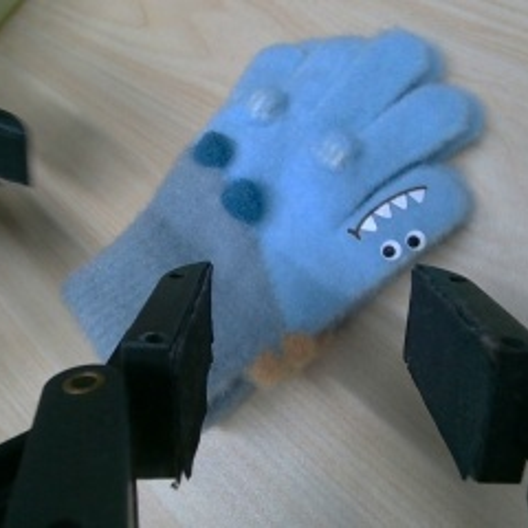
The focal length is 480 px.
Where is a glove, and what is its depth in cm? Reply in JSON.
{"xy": [311, 194], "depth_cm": 14.2}
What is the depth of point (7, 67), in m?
0.24
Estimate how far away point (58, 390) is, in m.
0.07
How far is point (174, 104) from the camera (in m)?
0.19
